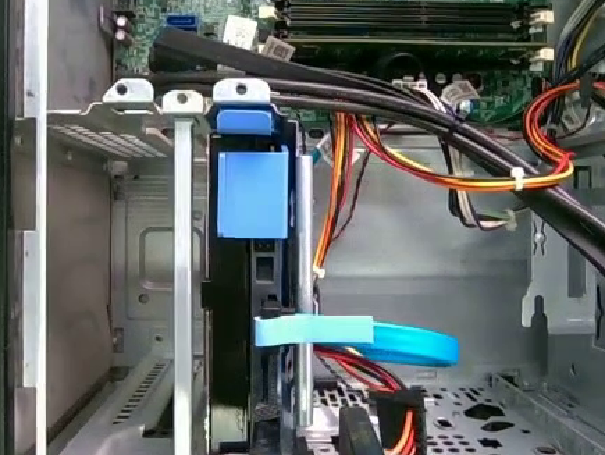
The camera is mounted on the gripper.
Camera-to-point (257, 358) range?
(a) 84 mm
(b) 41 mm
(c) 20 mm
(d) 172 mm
d
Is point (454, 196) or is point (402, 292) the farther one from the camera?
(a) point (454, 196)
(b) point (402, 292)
b
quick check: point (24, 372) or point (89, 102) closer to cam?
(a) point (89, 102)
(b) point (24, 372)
b
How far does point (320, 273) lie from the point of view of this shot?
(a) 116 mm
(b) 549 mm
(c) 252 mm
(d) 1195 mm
c
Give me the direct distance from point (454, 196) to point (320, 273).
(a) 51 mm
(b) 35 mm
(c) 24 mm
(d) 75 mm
d
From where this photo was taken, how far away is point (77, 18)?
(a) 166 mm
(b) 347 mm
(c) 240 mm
c
